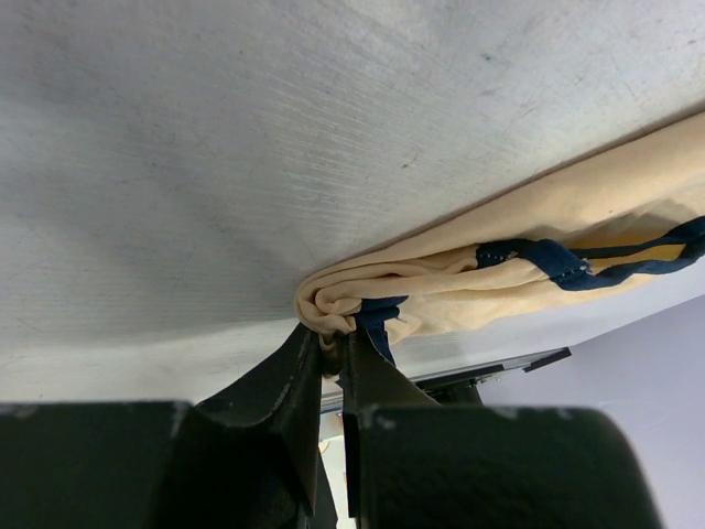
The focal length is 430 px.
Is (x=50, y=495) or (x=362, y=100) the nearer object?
(x=50, y=495)

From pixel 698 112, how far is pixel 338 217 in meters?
0.095

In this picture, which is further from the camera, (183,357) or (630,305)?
(630,305)

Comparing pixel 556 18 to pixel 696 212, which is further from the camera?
pixel 696 212

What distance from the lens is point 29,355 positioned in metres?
0.118

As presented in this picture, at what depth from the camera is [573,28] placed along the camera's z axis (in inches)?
2.69

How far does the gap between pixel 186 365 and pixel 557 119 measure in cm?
15.0

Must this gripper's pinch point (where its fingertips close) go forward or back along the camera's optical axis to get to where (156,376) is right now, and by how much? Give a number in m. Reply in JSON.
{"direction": "forward", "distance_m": 0.021}

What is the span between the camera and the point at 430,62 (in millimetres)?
66

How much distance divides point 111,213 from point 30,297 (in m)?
0.035

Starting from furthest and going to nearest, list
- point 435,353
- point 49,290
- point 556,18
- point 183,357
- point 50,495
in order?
point 435,353 > point 183,357 > point 49,290 > point 556,18 > point 50,495

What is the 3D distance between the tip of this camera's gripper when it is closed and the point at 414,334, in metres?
0.050

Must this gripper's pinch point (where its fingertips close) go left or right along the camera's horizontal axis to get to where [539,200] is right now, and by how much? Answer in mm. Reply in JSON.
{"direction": "right", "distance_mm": 55}

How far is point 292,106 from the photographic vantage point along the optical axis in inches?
2.59

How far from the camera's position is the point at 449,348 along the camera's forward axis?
340 millimetres

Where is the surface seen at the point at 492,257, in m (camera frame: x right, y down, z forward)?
(0.041, -0.004, 0.126)

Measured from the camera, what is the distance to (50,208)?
70 millimetres

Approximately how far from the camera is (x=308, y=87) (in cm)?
6.3

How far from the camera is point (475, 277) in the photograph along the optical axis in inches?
4.95

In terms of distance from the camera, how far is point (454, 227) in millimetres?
118

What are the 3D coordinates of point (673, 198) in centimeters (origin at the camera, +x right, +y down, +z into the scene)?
(10.1, -2.2, 13.4)

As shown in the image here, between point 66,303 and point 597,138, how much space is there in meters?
0.131

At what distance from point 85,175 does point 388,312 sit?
0.318 feet

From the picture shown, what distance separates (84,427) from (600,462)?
1.49 inches

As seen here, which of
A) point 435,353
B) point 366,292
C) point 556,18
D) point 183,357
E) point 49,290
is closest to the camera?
point 556,18

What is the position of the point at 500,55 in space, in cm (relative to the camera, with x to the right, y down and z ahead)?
(2.4, -3.4, 6.9)

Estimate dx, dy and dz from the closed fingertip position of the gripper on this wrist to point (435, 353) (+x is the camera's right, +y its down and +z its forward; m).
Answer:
(0.073, 0.049, 0.194)
